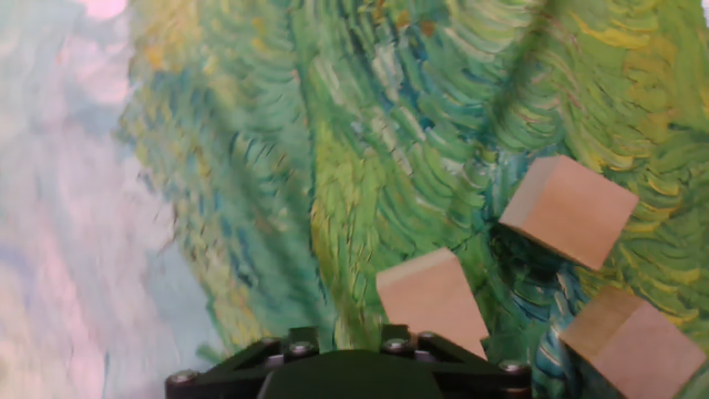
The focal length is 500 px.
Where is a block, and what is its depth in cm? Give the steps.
Location: (618, 334)
Edges: (606, 378), (661, 314)
Apparent span = √((661 − 606)² + (378 − 314)²) = 84 px
True span ≈ 5.8 cm
Distance from the camera = focal length × true span ÷ apparent span = 500 × 5.8 ÷ 84 = 34.5 cm
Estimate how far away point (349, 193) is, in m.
0.403
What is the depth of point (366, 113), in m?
0.402
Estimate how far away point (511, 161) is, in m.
0.400
